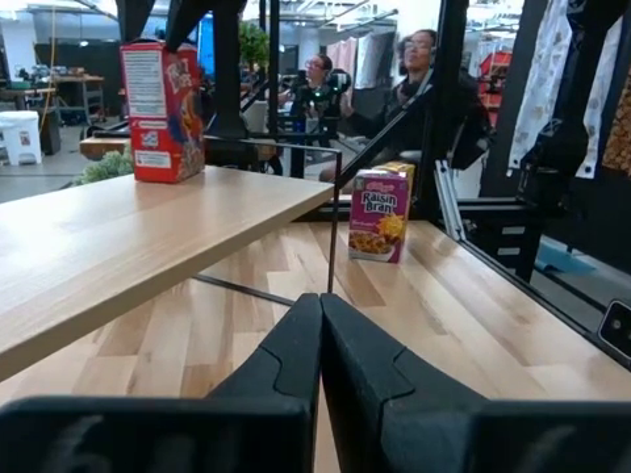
- the point at (580, 267) z-depth: 2677 mm.
- the point at (531, 392) z distance from camera: 369 mm.
- the point at (451, 37) distance to camera: 707 mm.
- depth reading for the point at (581, 377): 392 mm.
- the point at (609, 375) depth (from camera): 397 mm.
- the point at (205, 453) compared to the point at (618, 234), nearer: The point at (205, 453).
- straight-line distance the point at (451, 37) to the point at (205, 453): 787 mm.
